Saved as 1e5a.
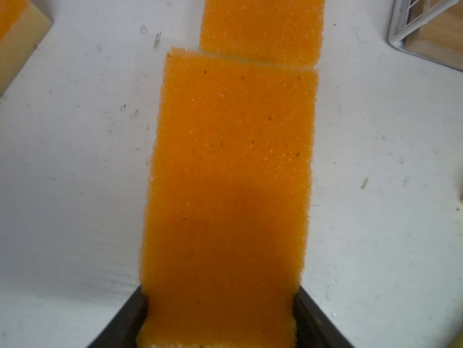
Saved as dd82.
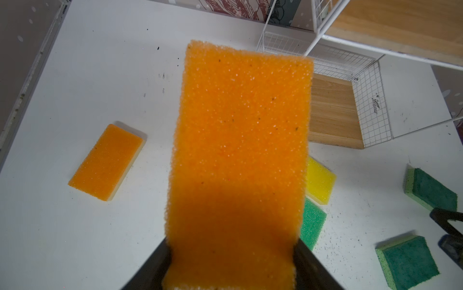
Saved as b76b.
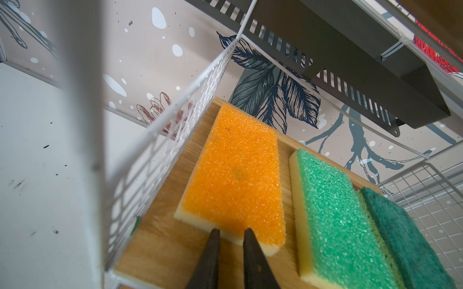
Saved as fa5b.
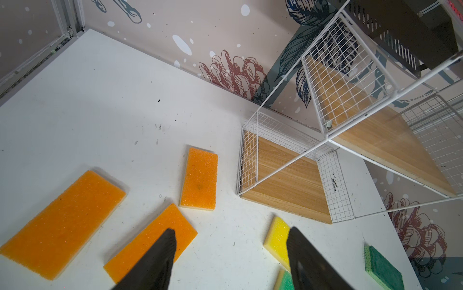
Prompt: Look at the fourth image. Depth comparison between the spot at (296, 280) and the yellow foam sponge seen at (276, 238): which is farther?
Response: the yellow foam sponge seen at (276, 238)

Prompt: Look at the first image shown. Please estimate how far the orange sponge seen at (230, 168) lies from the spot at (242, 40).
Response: roughly 71mm

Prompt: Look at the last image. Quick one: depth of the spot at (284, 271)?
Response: roughly 329mm

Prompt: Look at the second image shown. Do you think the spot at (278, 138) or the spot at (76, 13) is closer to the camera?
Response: the spot at (278, 138)

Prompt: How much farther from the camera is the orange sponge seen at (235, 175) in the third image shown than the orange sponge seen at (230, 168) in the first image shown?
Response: 34mm

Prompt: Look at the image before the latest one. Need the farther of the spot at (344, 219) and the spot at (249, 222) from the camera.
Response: the spot at (344, 219)

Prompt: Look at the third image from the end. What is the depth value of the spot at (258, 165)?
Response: roughly 79mm

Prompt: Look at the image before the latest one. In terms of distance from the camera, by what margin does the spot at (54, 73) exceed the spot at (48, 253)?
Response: roughly 183mm

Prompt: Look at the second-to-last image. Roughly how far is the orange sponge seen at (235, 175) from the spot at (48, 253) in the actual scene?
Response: roughly 311mm

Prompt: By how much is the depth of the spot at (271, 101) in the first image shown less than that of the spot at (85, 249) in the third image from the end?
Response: 179mm

